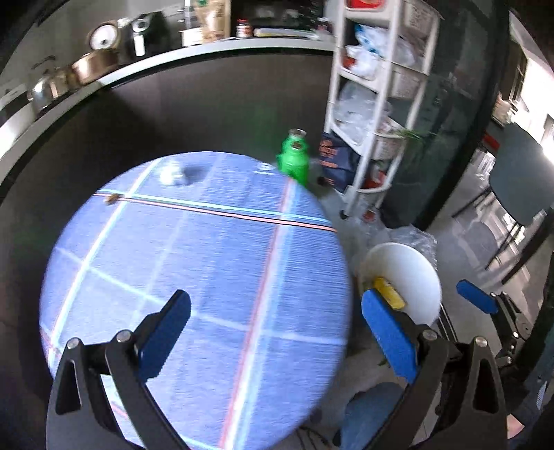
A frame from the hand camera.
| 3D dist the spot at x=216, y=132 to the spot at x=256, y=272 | 98 centimeters |
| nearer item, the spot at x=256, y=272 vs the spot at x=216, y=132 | the spot at x=256, y=272 |
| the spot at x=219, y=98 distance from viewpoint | 87 centimeters |
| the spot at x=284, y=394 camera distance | 17 centimeters |
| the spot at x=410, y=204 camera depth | 83 centimeters |
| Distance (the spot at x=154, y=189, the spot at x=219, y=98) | 76 centimeters |
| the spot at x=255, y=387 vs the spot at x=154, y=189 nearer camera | the spot at x=255, y=387 |
